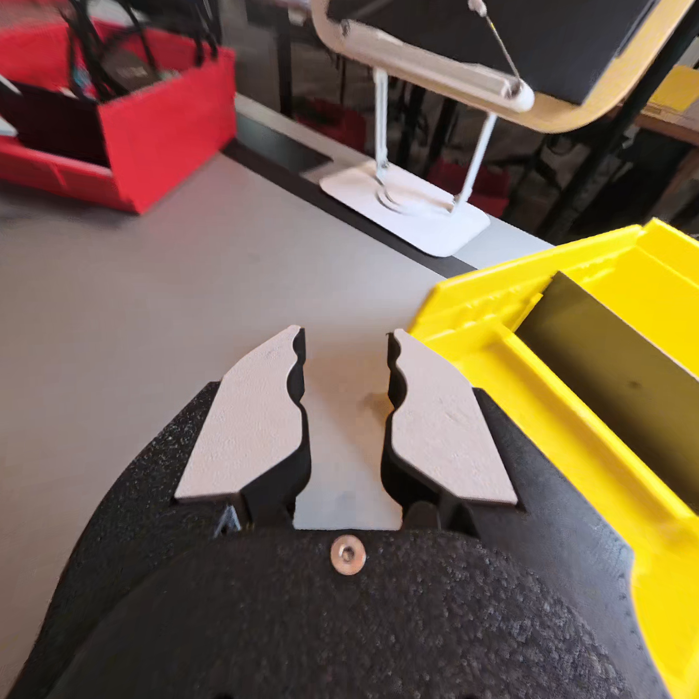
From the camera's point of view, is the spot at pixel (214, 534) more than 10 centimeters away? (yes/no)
no
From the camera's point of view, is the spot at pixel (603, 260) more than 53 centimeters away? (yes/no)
no
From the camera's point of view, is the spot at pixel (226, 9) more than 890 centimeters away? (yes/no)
no
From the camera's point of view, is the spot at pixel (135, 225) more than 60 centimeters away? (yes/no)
no
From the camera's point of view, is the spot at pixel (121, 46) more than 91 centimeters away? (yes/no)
no
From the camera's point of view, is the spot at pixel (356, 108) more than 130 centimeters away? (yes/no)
yes
